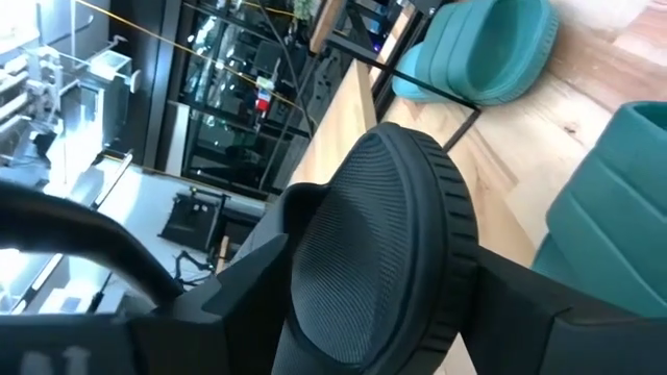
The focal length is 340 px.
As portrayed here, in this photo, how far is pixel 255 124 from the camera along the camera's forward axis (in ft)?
14.026

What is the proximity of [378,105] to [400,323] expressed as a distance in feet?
1.805

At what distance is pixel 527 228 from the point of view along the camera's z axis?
261mm

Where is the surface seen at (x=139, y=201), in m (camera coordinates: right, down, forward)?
(-2.438, 0.129, 4.157)

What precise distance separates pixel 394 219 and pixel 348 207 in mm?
25

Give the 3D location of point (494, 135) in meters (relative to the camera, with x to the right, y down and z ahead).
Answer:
(0.154, -0.053, 0.325)

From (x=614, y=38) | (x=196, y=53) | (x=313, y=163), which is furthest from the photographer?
(x=196, y=53)

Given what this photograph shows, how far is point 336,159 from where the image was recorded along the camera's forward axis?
0.269 meters

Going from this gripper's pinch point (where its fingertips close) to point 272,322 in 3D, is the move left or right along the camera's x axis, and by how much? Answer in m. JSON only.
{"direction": "left", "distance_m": 0.026}

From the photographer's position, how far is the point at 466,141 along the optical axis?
0.362 metres

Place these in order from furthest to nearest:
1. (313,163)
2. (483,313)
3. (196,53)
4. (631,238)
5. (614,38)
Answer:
1. (196,53)
2. (313,163)
3. (614,38)
4. (631,238)
5. (483,313)

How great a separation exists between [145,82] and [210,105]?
0.833 m

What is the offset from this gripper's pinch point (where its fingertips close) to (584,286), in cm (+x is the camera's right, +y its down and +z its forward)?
(11.4, 2.9, 5.7)

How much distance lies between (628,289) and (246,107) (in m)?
4.685

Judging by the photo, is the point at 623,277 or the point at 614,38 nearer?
the point at 623,277

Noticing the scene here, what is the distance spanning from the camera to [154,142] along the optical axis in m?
4.508

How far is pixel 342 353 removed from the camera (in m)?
0.099

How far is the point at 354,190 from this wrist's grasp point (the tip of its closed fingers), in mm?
20

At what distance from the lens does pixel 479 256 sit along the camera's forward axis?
0.274ft

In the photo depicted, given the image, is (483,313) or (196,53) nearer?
(483,313)

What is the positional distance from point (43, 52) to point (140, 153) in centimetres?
157.4

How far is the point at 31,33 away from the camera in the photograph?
3.140 m

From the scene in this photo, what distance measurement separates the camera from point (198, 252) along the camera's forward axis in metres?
3.715

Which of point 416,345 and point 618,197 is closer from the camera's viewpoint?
point 416,345

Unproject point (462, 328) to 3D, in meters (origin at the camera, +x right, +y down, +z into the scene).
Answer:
(0.033, 0.035, 0.086)

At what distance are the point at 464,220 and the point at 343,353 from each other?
5.3 cm

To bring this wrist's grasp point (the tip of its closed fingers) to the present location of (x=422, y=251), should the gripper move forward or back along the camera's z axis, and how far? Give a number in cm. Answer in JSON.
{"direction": "back", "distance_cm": 2.9}
